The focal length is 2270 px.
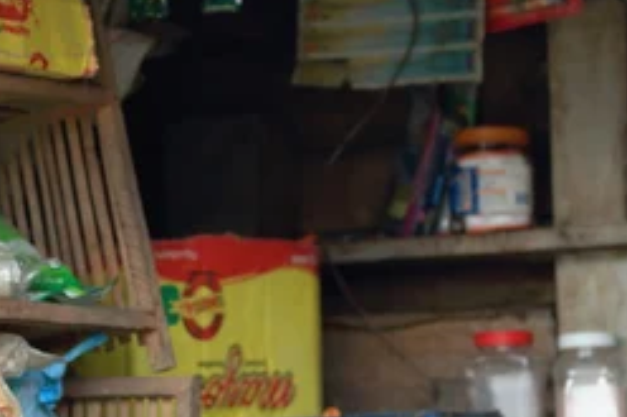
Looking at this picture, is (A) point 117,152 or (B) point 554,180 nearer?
(A) point 117,152

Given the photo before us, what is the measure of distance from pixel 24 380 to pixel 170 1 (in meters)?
1.20

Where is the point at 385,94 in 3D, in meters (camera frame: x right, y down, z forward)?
(0.17, -0.27, 5.38)

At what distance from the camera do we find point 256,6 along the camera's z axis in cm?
555

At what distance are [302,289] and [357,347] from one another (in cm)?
51

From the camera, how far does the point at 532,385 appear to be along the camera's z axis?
5.06 metres

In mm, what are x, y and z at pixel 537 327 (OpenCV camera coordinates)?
(516, 274, 5239)

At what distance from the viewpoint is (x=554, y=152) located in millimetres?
5113

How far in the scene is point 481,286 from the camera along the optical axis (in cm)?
536

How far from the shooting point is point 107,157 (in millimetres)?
4278

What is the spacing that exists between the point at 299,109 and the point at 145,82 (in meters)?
0.38

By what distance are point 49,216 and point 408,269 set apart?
1.28m

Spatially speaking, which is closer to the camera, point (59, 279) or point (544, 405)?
point (59, 279)

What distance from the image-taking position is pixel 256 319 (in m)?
4.86

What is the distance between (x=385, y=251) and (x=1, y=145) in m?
1.09

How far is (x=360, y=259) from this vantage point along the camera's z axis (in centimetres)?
519

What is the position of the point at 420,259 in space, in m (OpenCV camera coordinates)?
(0.24, 0.12, 5.17)

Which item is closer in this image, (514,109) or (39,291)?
(39,291)

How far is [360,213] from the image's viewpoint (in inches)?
214

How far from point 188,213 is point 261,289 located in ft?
1.42

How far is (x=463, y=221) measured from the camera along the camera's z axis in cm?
511
